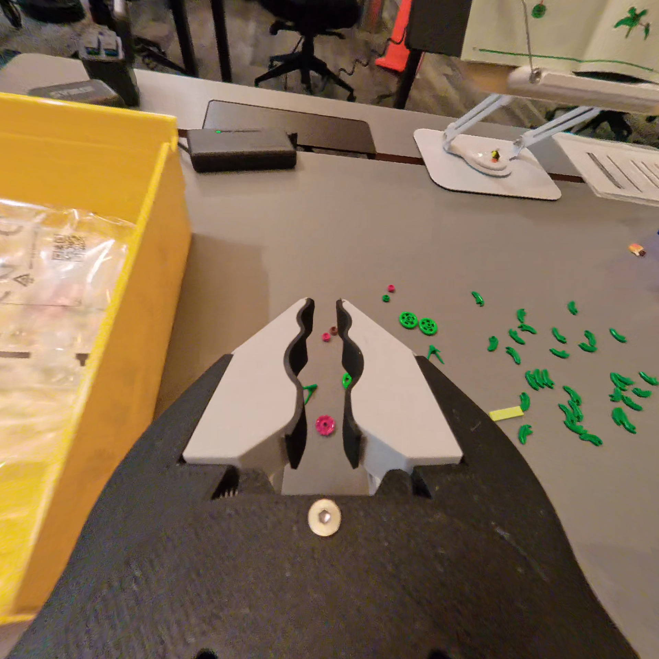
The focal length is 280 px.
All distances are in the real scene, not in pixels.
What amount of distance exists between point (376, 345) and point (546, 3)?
0.392 meters

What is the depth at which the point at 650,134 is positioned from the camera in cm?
240.3

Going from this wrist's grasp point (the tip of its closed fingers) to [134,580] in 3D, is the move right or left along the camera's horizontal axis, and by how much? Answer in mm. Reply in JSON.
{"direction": "left", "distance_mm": 30}

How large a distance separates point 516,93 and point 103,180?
0.423 m

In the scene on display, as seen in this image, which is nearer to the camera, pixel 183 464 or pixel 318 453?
pixel 183 464

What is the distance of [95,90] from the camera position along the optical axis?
0.935 ft

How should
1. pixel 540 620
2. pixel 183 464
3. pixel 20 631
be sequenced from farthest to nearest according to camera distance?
pixel 20 631, pixel 183 464, pixel 540 620

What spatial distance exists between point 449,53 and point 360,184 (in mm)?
151

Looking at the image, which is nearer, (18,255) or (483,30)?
(18,255)

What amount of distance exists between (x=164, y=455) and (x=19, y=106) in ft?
0.947

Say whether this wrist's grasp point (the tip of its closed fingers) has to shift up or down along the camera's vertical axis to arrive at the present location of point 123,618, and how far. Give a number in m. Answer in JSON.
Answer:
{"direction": "down", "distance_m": 0.055}

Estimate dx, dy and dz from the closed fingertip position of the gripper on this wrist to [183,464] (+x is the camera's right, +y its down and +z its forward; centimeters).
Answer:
(-3.3, 4.5, -9.0)

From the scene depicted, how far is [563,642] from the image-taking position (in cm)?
3.8

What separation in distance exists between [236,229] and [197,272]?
0.071m

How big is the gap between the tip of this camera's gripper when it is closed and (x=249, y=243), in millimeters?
185

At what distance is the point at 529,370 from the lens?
0.882 feet

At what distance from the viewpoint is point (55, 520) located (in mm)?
98

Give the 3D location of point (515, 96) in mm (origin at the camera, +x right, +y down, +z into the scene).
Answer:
(204, -256, 304)

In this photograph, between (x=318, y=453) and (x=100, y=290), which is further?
(x=318, y=453)

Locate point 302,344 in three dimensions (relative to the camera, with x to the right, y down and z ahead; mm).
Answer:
(-10, 6, 105)

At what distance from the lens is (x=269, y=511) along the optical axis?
51 mm

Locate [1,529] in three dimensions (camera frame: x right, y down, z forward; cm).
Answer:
(-16.3, 9.9, 13.7)

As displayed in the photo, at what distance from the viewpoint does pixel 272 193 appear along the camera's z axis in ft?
1.124

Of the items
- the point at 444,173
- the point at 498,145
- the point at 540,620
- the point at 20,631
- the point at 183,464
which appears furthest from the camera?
the point at 498,145

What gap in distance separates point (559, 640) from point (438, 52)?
0.386 m

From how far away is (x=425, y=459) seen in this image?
64mm

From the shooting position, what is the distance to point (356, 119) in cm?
47.0
